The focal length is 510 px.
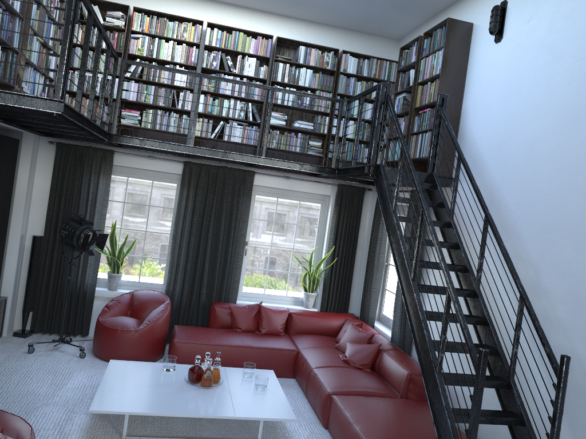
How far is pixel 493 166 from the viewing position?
4588 millimetres

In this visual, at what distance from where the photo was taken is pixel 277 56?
21.6 feet

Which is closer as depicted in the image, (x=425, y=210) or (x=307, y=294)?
(x=425, y=210)

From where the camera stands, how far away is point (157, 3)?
652 centimetres

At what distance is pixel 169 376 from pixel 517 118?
394 centimetres

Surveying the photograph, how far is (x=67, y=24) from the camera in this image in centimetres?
338

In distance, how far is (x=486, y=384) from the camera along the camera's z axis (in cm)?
353

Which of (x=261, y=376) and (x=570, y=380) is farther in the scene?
(x=261, y=376)

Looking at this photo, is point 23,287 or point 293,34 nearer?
point 23,287

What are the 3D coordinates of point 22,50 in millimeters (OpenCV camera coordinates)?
(-2388, -1311, 4469)

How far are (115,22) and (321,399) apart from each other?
4.93m

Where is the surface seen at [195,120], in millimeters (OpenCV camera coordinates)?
(-1106, -888, 5746)

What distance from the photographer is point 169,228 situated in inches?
267

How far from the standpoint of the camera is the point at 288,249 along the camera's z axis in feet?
23.3

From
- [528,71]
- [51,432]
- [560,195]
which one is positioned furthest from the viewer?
[528,71]

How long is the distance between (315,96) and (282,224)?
1.95 m

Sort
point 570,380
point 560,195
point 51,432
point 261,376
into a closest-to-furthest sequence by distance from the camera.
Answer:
point 570,380
point 560,195
point 51,432
point 261,376

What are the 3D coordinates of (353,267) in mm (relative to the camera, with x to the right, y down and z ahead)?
(843, 959, 7081)

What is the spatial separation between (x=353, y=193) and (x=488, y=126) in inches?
101

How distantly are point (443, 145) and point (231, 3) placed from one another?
3.44 m

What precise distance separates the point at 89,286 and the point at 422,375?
173 inches

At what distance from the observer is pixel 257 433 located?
427 centimetres

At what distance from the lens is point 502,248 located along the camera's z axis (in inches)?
150
